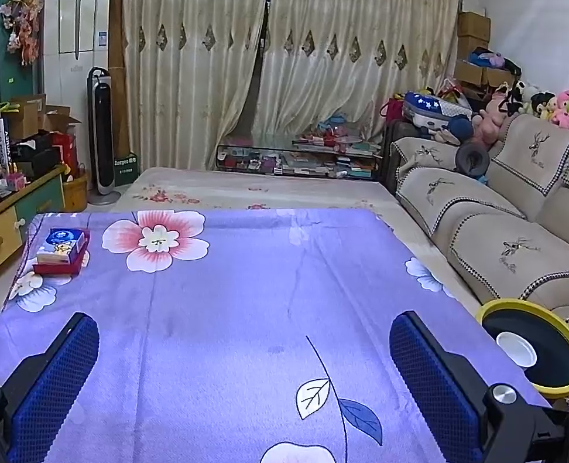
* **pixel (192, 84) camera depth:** 2.63 meters
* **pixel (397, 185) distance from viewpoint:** 2.33 meters
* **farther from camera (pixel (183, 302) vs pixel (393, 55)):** Pixel (393, 55)
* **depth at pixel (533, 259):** 1.09 meters
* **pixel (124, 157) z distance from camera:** 2.60 meters
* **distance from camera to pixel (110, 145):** 2.26 meters
